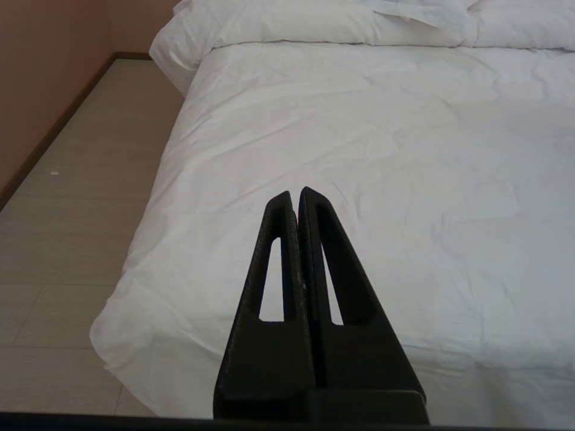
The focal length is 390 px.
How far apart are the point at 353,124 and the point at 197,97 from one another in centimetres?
32.1

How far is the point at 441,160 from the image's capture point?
2.181 ft

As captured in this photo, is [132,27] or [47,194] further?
[132,27]

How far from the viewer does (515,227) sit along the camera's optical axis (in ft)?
1.807

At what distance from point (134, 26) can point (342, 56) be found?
5.930ft

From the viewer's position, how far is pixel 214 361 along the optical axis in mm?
431

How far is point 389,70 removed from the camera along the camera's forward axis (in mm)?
972

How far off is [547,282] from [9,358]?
113.1 centimetres

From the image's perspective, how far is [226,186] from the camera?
0.547 metres

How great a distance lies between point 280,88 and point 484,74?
56.1cm

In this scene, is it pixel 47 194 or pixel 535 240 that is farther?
pixel 47 194

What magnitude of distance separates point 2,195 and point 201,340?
48.95 inches

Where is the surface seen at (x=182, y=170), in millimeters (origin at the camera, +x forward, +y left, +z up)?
(565, 157, 66)

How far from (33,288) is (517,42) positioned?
158.6 centimetres

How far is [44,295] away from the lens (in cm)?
103.9

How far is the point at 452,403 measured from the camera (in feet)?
1.547

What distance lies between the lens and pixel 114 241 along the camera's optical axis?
1212 millimetres

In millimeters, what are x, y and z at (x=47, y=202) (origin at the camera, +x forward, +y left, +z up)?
(1315, 856, 49)

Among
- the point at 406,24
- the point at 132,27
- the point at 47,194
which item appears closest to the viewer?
the point at 406,24

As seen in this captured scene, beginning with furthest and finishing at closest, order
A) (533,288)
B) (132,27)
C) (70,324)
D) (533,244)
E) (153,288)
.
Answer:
(132,27), (70,324), (533,244), (533,288), (153,288)

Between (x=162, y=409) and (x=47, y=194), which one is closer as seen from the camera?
(x=162, y=409)

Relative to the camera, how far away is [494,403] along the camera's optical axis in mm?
472

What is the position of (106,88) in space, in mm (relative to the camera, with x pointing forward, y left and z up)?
(2025, 983, 689)
